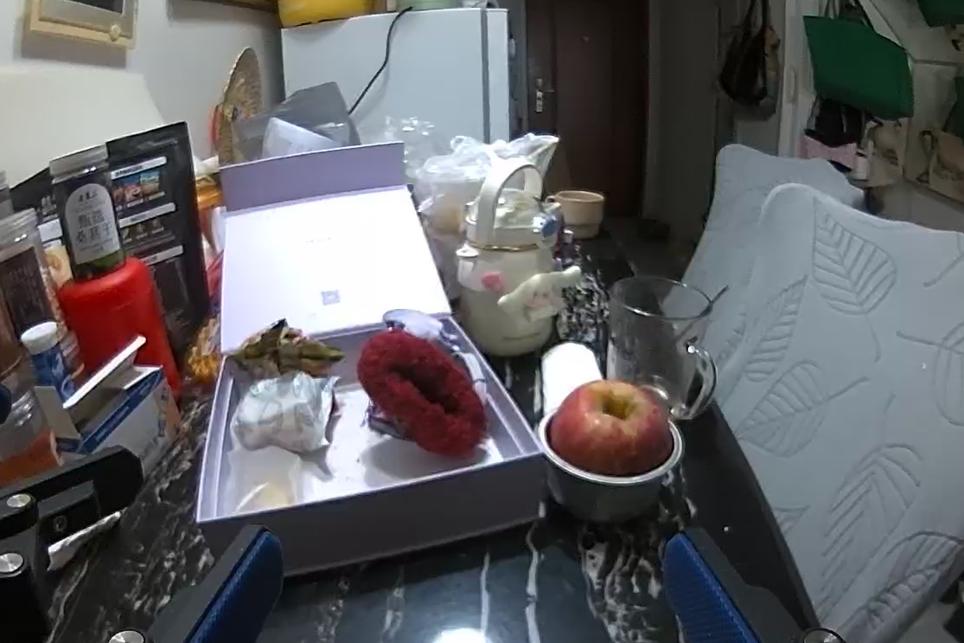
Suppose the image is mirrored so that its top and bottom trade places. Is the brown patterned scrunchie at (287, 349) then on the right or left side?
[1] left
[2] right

1

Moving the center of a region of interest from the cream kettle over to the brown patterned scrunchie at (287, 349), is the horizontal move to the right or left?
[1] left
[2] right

1

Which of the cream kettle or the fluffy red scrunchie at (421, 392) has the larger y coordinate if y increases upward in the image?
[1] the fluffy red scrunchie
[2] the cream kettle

2

